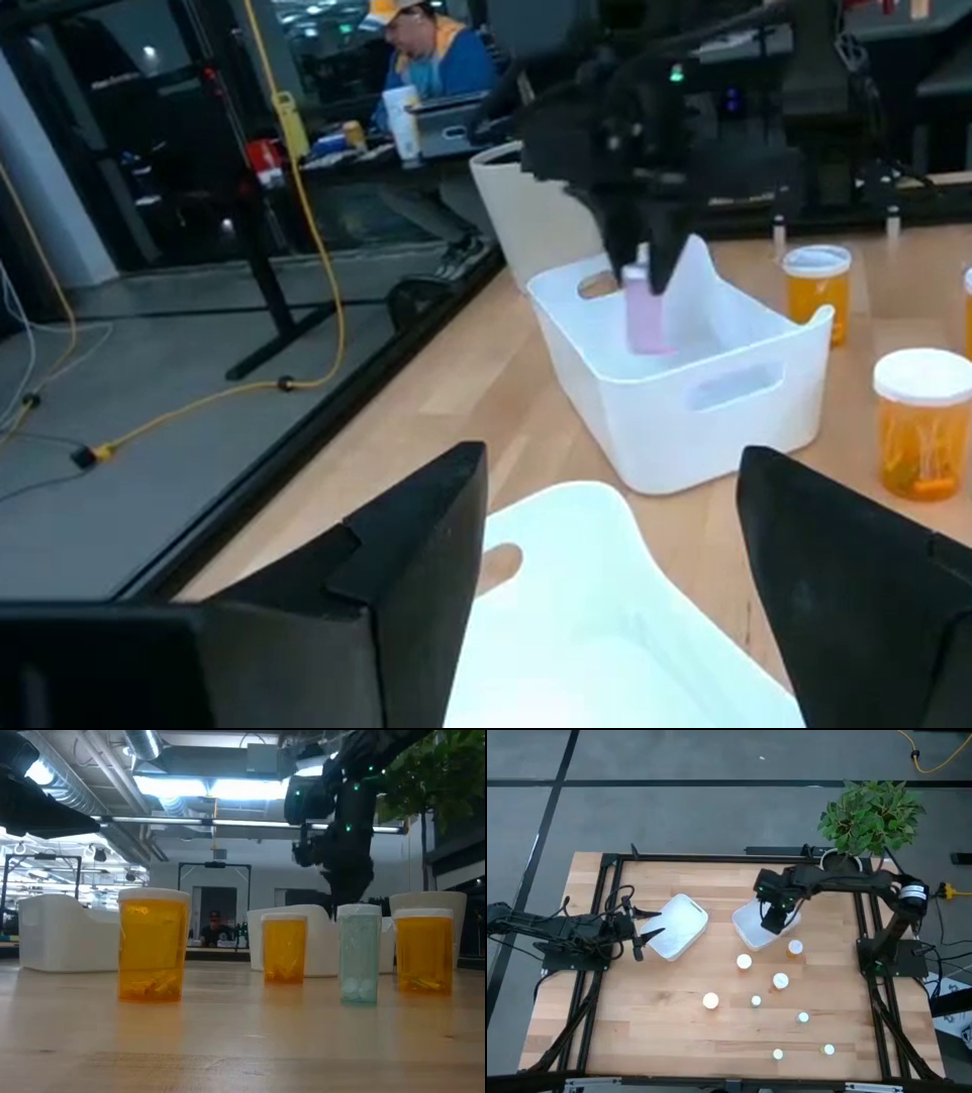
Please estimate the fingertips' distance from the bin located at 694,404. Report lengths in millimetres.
250

